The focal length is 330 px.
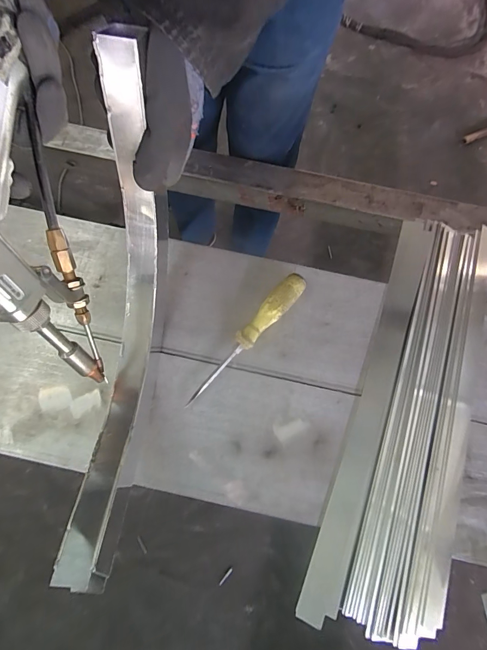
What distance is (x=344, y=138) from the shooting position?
124.5cm

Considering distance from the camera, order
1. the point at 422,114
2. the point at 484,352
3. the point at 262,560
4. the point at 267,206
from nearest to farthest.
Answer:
the point at 484,352 < the point at 267,206 < the point at 262,560 < the point at 422,114

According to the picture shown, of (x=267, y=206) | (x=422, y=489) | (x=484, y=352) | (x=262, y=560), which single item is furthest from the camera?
(x=262, y=560)

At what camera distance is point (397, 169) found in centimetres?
121.8

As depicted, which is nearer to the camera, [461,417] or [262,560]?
[461,417]

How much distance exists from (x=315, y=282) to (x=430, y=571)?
343 mm

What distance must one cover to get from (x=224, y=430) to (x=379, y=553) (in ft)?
0.688

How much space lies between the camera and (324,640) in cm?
86.1

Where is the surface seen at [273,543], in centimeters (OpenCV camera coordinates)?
(8.4, 61.5, 92.4)

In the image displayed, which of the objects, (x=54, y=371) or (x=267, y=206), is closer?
(x=54, y=371)

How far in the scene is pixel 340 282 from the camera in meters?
0.429

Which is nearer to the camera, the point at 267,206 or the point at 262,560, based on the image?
the point at 267,206

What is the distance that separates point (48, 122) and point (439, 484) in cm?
50.4

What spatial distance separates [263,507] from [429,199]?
577 mm

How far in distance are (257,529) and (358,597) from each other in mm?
673

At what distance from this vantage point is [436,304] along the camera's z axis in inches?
16.34

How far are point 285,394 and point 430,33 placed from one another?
68.91 inches

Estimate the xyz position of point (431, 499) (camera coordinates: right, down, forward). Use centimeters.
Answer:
(20.8, 19.3, 36.3)

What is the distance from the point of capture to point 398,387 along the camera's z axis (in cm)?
39.4

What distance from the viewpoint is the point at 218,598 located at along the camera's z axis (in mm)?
879

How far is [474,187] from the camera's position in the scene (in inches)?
46.59

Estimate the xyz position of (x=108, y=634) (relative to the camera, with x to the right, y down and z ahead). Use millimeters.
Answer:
(-354, 808, 856)

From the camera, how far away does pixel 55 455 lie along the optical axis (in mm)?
374
